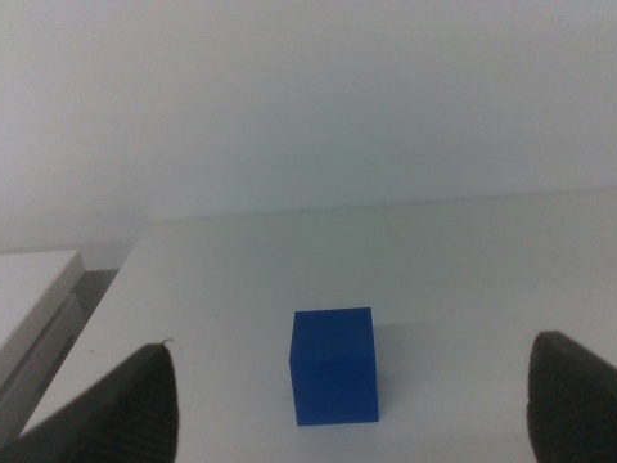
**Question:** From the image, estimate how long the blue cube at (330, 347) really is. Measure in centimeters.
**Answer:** 6.8 centimeters

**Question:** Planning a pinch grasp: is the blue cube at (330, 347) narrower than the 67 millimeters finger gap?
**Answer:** yes

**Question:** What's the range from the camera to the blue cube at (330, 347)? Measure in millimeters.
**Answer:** 345 millimeters

